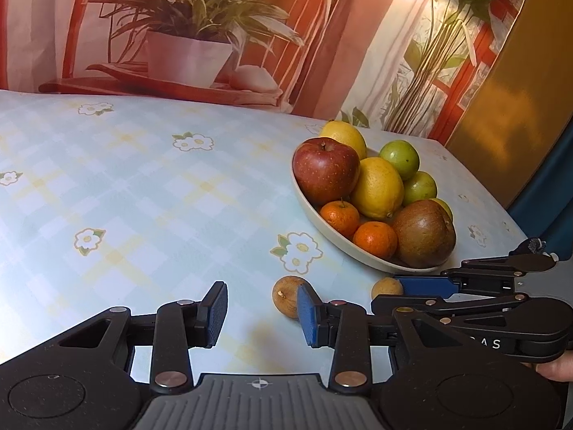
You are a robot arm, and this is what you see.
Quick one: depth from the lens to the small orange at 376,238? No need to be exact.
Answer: 0.23 meters
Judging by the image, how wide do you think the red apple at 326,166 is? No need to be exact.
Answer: 0.06 meters
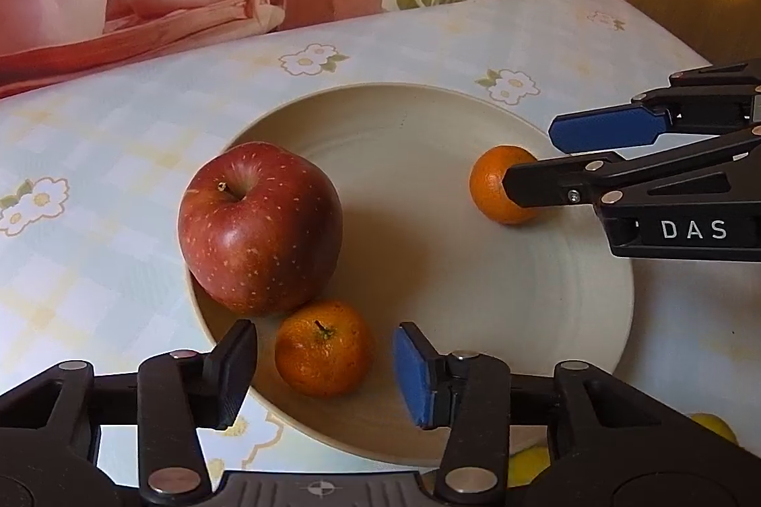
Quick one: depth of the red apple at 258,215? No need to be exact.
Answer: 0.16 meters
